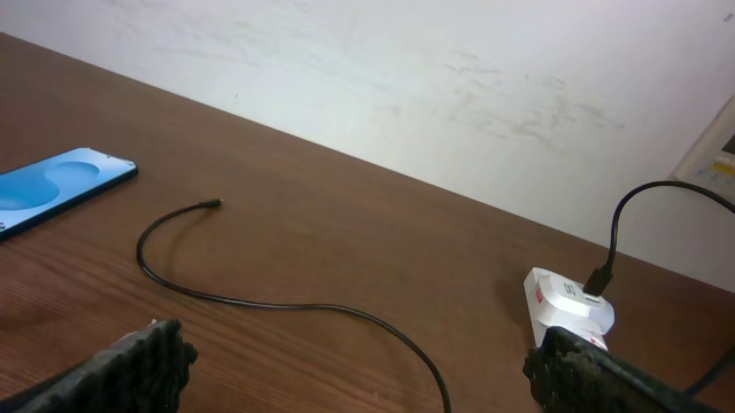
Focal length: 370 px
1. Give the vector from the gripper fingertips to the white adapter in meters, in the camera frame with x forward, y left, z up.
0.247, -0.184, -0.060
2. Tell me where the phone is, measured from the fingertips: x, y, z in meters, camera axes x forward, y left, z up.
0.269, 0.302, 0.057
